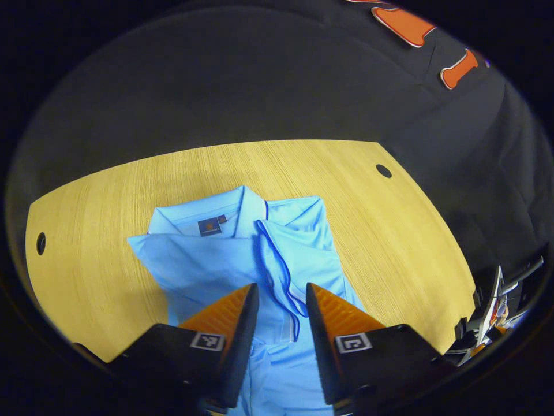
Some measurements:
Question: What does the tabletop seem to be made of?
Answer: Light wood or wood-effect laminate

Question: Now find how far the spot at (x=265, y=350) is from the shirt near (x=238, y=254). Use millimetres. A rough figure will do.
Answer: Roughly 140mm.

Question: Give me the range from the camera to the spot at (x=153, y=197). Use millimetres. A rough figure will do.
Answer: About 248mm.

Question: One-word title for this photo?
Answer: Laundry

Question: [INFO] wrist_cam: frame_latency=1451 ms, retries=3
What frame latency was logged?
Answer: The logged frame latency was 1451 ms.

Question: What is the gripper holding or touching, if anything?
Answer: Nothing clearly visible in its grip

